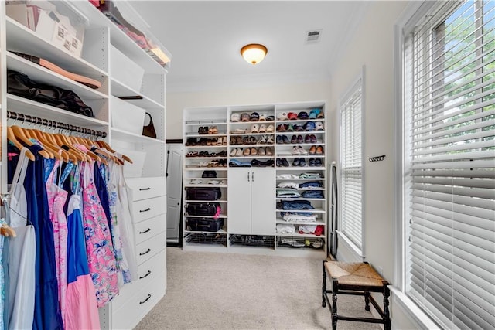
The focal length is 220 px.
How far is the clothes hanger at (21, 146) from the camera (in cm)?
96.9
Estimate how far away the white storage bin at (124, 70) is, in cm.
173.6
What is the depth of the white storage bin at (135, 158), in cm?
191.7
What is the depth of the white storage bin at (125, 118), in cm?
176.9
